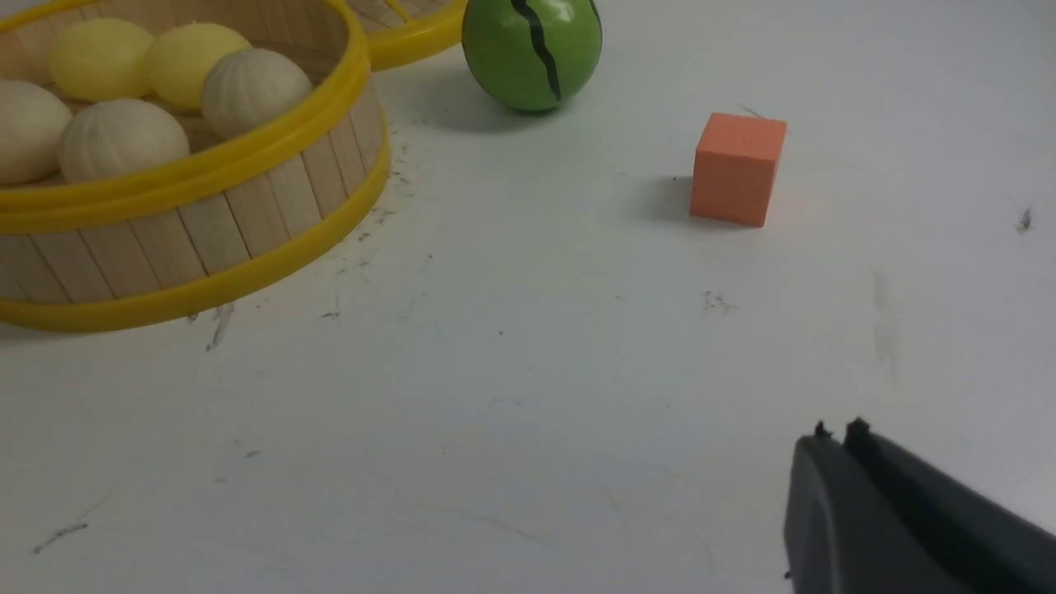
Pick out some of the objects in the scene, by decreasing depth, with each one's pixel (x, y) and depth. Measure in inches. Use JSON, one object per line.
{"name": "yellow round object", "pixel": [91, 59], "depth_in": 15.0}
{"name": "green striped ball", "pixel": [529, 55], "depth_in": 14.9}
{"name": "yellow round object", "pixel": [179, 61], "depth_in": 14.7}
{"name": "white ball", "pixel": [247, 90], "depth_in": 13.5}
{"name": "orange cube", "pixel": [737, 158], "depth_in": 12.6}
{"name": "white ball", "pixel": [106, 139], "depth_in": 12.3}
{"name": "yellow wooden basket", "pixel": [221, 223], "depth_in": 11.9}
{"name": "white ball", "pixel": [33, 120], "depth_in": 11.7}

